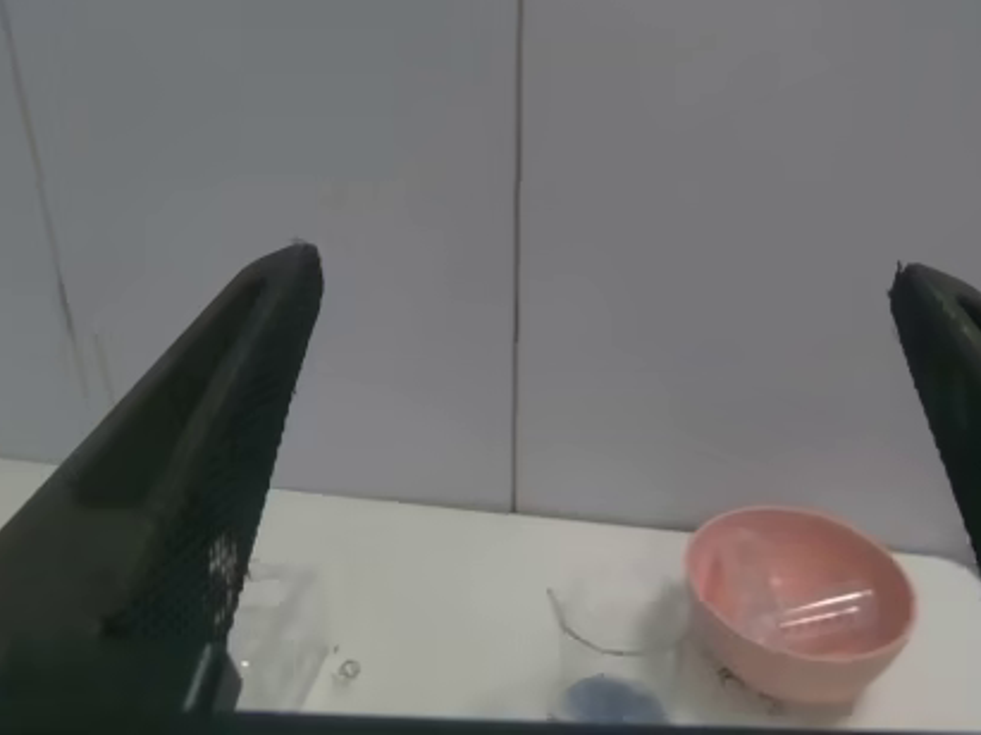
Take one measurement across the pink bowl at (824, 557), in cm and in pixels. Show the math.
True size: about 14.6 cm
Edges: (693, 606), (915, 606)
Size in pixels = 915 - 693 = 222 px
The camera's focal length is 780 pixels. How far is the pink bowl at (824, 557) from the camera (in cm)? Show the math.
Depth = focal length * true size / size in pixels = 780 * 14.6 / 222 = 51.3 cm
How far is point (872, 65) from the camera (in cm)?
51.6
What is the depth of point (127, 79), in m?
0.59
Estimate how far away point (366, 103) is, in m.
0.57
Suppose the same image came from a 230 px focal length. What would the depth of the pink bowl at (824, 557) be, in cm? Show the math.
Depth = focal length * true size / size in pixels = 230 * 14.6 / 222 = 15.1 cm
